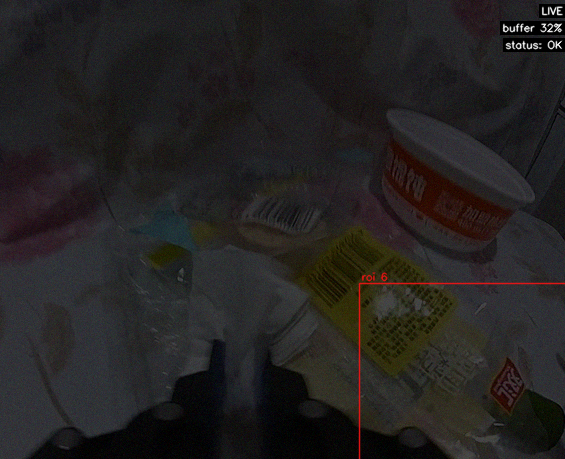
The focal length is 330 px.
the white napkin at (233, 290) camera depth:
121 mm
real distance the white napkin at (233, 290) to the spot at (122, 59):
155 mm
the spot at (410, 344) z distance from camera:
125 mm
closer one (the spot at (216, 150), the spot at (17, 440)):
the spot at (17, 440)
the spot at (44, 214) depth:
191 mm
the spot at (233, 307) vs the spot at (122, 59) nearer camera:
the spot at (233, 307)
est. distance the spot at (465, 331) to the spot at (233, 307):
103 mm
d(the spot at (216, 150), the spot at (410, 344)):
185 mm
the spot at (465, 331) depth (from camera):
125 mm
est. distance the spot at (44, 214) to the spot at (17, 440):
160 mm
